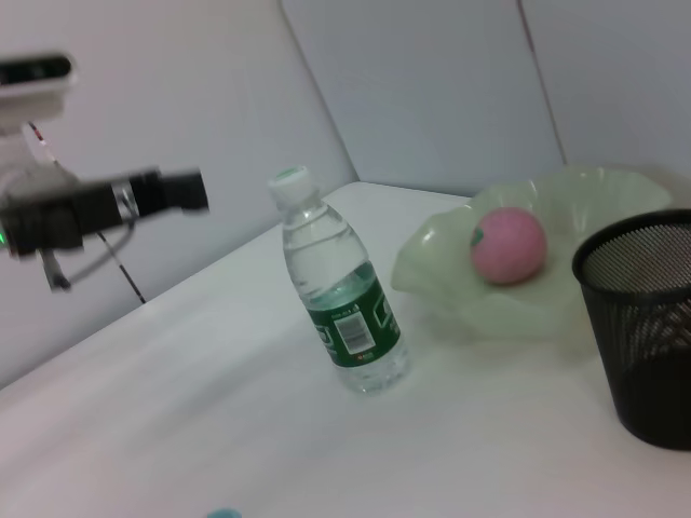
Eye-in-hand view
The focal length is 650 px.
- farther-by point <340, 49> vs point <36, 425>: 14.3cm
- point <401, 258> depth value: 56.5cm
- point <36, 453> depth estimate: 63.5cm
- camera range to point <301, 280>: 47.0cm
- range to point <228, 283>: 83.4cm
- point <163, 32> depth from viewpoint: 84.3cm
